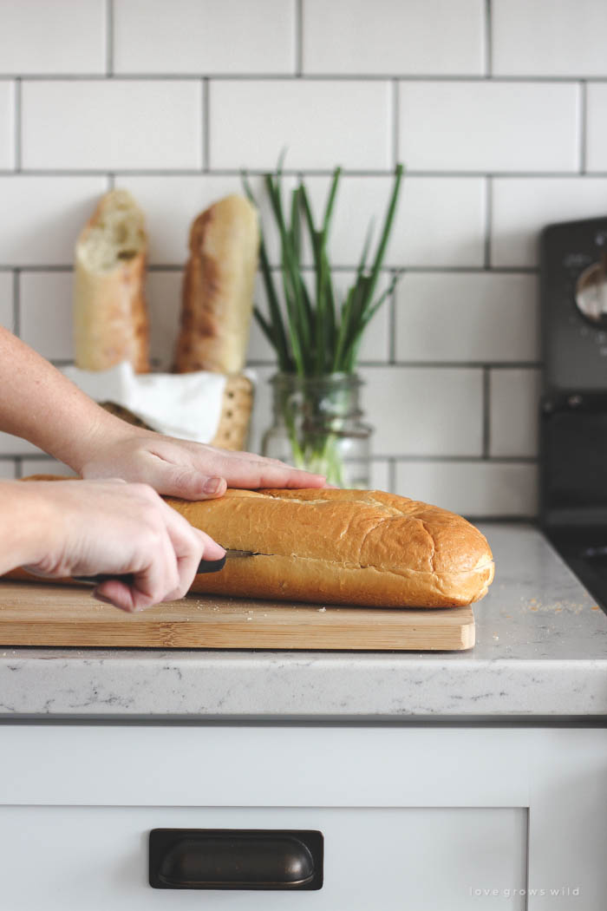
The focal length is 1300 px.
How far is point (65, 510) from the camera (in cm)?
69.5
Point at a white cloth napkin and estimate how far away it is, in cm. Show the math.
Position in the image: (160, 397)
Edges: (62, 371), (220, 412)
Size in the image = sqrt((220 - 62)^2 + (412 - 371)^2) = 163 px
Real size: about 13.3 cm
Depth = focal length * real size / size in the image = 1300 * 13.3 / 163 = 106.1 cm
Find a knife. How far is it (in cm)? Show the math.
Position in the image: (201, 569)
Edges: (75, 580), (256, 554)
Size in the image = sqrt((256 - 75)^2 + (580 - 554)^2) = 183 px
Real size: about 10.6 cm
Depth = focal length * real size / size in the image = 1300 * 10.6 / 183 = 75.3 cm
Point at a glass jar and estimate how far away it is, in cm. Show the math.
Position in the image: (320, 427)
Edges: (279, 374), (366, 487)
Size in the image = sqrt((366 - 279)^2 + (487 - 374)^2) = 143 px
Real size: about 12.2 cm
Depth = focal length * real size / size in the image = 1300 * 12.2 / 143 = 110.9 cm
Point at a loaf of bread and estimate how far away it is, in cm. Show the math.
Position in the image: (342, 547)
Edges: (29, 478), (491, 562)
Size in the image = sqrt((491 - 29)^2 + (562 - 478)^2) = 470 px
Real size: about 29.8 cm
Depth = focal length * real size / size in the image = 1300 * 29.8 / 470 = 82.4 cm
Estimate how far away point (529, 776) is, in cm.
79.3
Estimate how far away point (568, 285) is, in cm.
113.6
